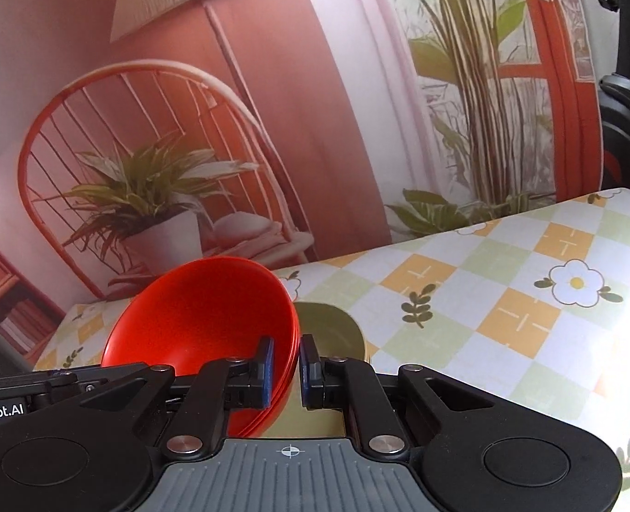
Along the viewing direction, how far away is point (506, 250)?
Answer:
I'd estimate 303 millimetres.
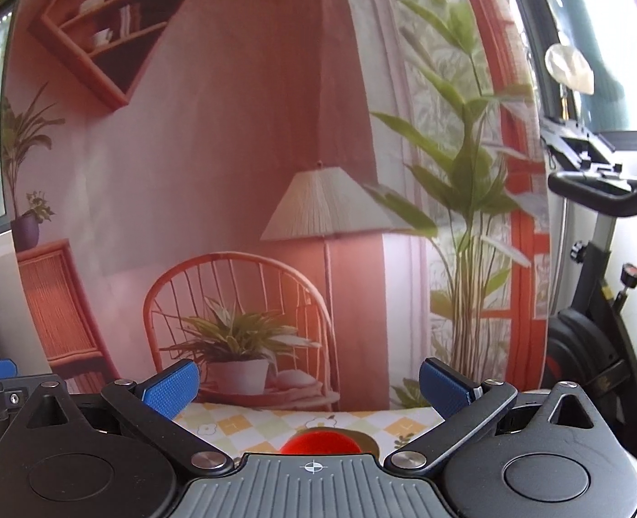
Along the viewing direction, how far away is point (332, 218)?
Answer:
I'd estimate 627 millimetres.
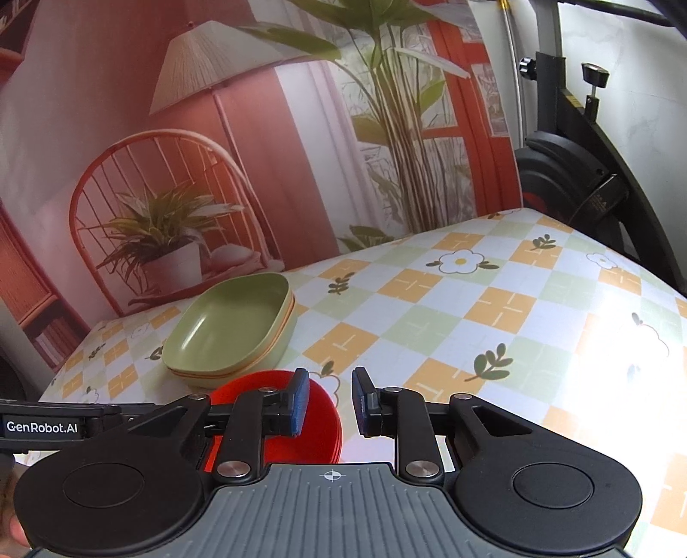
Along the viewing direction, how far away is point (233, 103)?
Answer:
I'd estimate 450 millimetres.
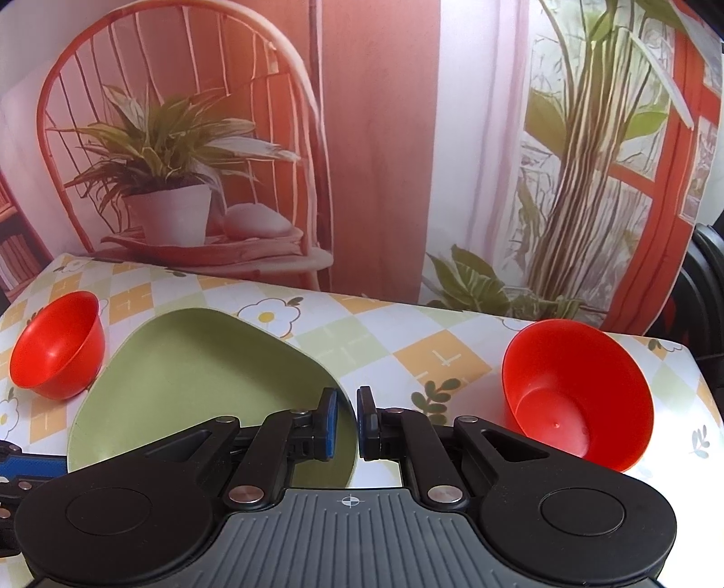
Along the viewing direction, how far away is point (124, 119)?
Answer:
I'd estimate 284 millimetres.
